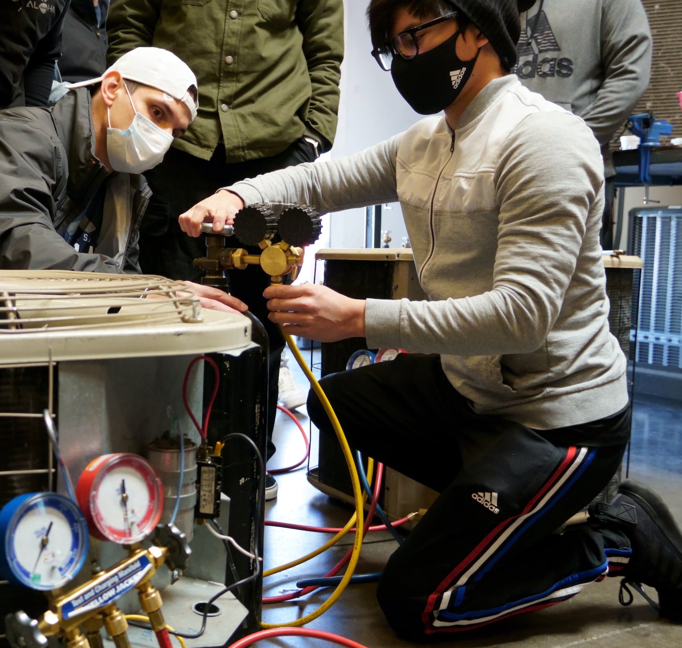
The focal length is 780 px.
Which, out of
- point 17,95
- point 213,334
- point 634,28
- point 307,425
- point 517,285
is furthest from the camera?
point 307,425

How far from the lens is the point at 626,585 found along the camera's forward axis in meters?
1.44

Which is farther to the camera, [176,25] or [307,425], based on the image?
[307,425]

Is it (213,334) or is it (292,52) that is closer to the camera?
(213,334)

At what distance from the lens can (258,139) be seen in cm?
185

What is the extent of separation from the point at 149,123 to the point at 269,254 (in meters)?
0.67

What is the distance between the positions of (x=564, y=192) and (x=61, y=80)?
1496 millimetres

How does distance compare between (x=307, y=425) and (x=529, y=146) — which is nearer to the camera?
(x=529, y=146)

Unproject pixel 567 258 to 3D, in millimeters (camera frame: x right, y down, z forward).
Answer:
(337, -97, 1157)

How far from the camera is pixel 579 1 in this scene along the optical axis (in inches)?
93.3

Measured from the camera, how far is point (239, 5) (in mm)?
1864

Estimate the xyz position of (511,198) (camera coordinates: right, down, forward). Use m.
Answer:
(0.26, -0.19, 1.19)

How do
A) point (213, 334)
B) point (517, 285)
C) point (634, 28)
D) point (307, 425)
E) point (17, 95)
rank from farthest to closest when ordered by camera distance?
point (307, 425), point (634, 28), point (17, 95), point (517, 285), point (213, 334)

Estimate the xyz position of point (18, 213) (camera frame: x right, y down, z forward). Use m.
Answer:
(-0.55, -0.19, 1.32)

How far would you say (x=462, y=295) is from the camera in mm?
1311

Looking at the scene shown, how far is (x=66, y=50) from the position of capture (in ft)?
7.18

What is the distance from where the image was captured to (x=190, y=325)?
2.50 ft

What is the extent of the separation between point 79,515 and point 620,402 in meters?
0.95

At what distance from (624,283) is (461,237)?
2.40ft

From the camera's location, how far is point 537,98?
4.33 ft

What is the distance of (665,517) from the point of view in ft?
4.68

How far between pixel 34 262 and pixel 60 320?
22.1 inches

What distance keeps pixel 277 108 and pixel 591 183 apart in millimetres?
920
